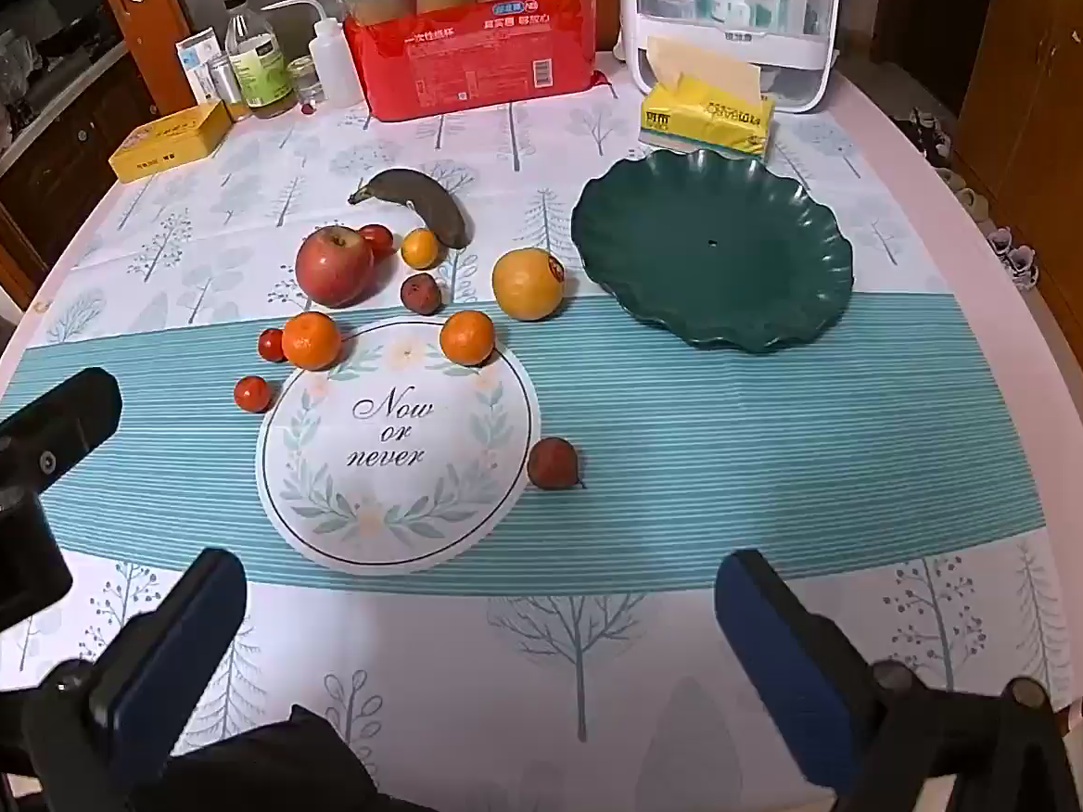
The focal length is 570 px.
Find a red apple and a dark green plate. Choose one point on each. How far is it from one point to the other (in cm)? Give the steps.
Red apple: pixel (337, 262), depth ≈ 42.1 cm
Dark green plate: pixel (718, 250), depth ≈ 42.9 cm
Offset across the image ≈ 30.7 cm
Depth offset = 42.9 - 42.1 = 0.8 cm
Straight-line distance = √(offset across the image² + depth offset²) = √(30.7² + 0.8²) = 30.7 cm
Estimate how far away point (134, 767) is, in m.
0.06
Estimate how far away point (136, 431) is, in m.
0.42
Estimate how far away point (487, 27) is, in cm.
53.2
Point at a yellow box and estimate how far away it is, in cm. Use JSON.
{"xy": [182, 137], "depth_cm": 65.8}
